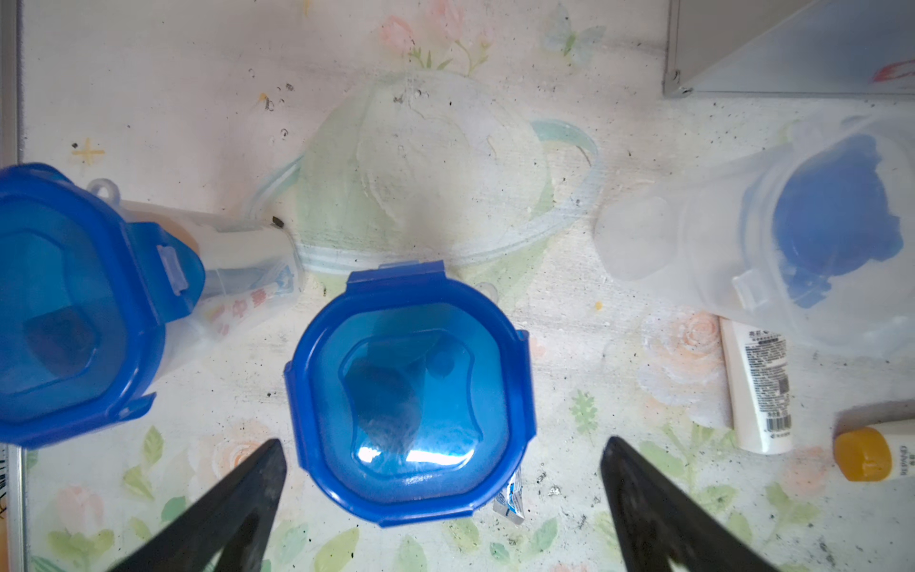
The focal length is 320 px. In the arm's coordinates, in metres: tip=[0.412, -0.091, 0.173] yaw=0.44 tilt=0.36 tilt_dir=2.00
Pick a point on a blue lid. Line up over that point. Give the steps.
Blue lid: pixel (411, 396)
Spot straight below the gripper: (447, 428)
Gap right in the picture: about -0.012 m
Gap up in the picture: about 0.011 m
Picture right, in the arm's axes = (cos(yaw), sin(yaw)) = (cos(0.44), sin(0.44)) = (0.905, 0.426)
Picture up, in the arm's axes = (-sin(yaw), cos(yaw)) = (-0.426, 0.905)
Move = gap right * picture right + gap up * picture up = -0.012 * (0.905, 0.426) + 0.011 * (-0.426, 0.905) = (-0.016, 0.005) m
Goal = tip + move = (0.412, -0.091) + (-0.016, 0.005) = (0.396, -0.086) m
Length of the move = sqrt((-0.016)^2 + 0.005^2) = 0.017 m
Lined up already (within 0.02 m)? 0.017 < 0.02, so yes
